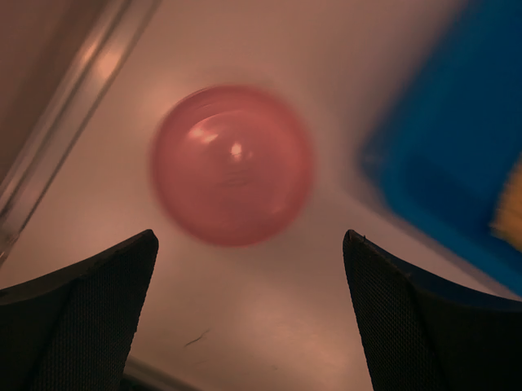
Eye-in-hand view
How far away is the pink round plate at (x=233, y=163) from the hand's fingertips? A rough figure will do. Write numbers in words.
two hundred seventy-four millimetres
